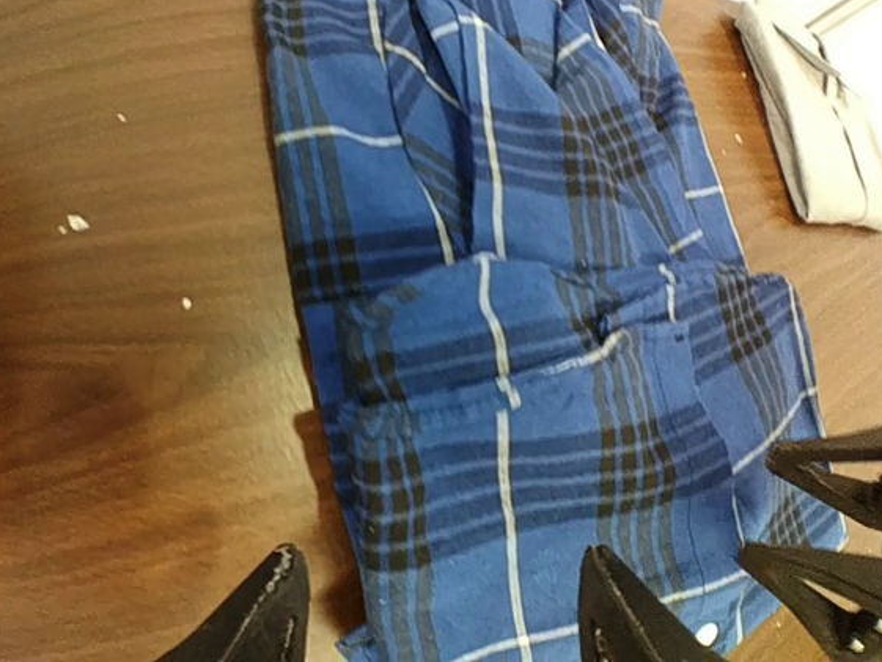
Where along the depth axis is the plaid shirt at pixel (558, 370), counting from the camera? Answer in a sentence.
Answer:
The camera depth at the plaid shirt is 18.7 cm.
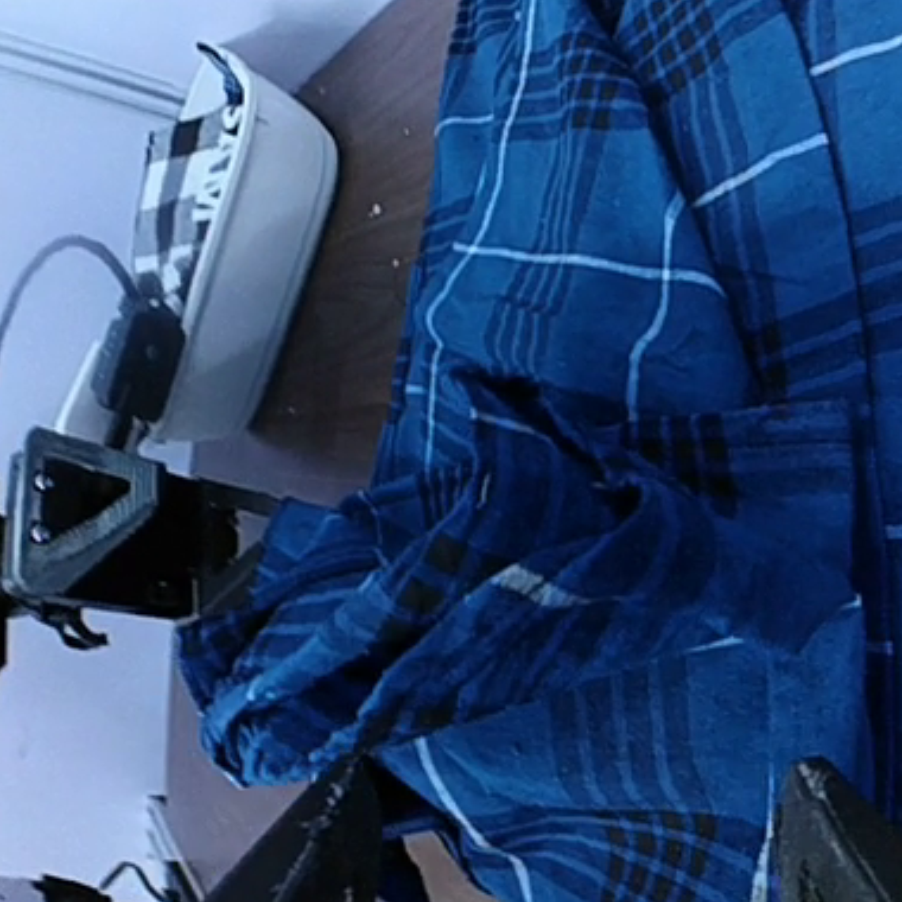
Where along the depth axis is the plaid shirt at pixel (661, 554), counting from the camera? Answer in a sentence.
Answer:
The camera depth at the plaid shirt at pixel (661, 554) is 17.0 cm.
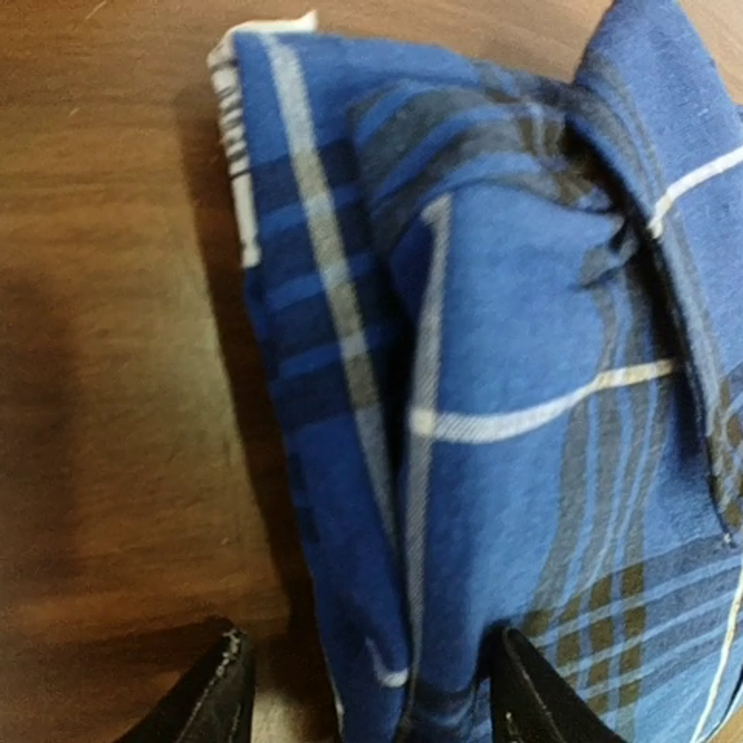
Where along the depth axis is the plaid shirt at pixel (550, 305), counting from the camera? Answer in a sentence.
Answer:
The camera depth at the plaid shirt is 6.8 cm.
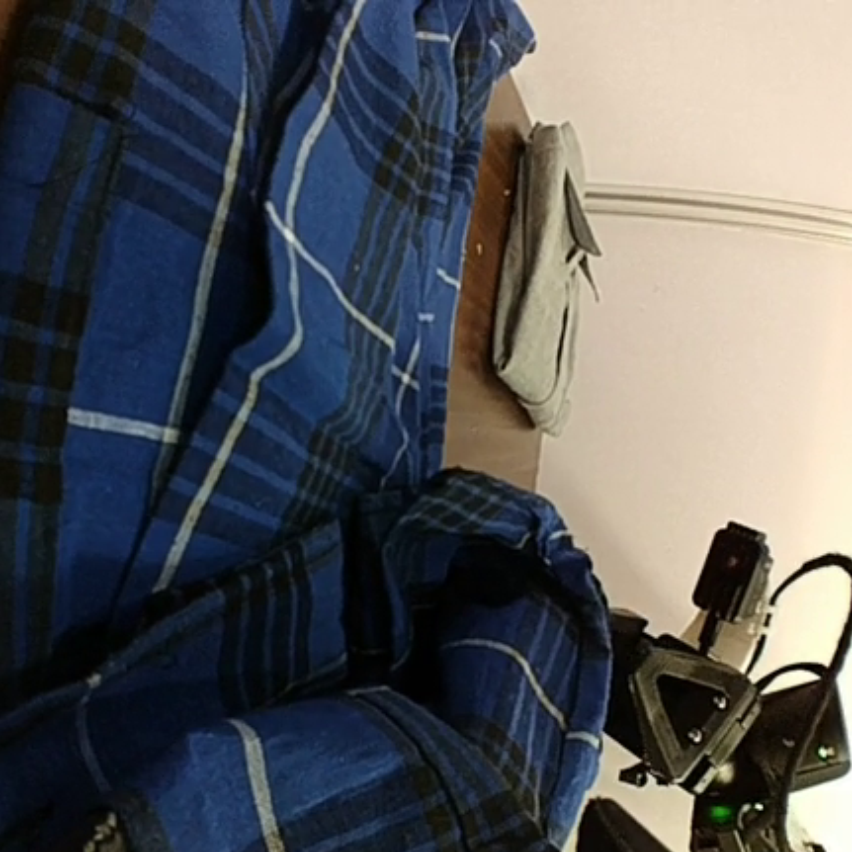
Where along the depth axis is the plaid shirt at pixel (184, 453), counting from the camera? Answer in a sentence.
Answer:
The camera depth at the plaid shirt at pixel (184, 453) is 14.1 cm.
